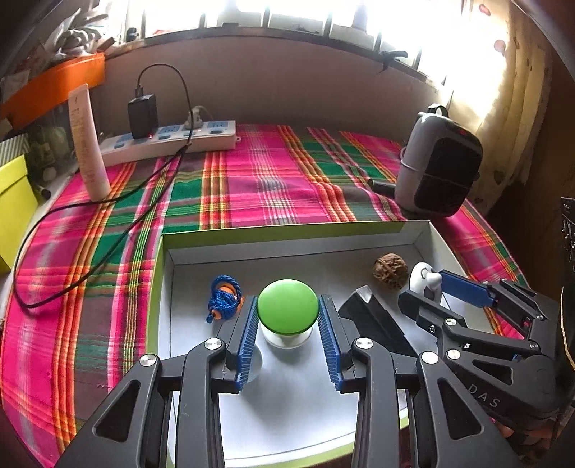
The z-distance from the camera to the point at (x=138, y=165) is 25.8 cm.
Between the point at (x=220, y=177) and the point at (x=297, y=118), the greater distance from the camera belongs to the point at (x=297, y=118).
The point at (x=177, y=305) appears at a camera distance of 13.8 cm.
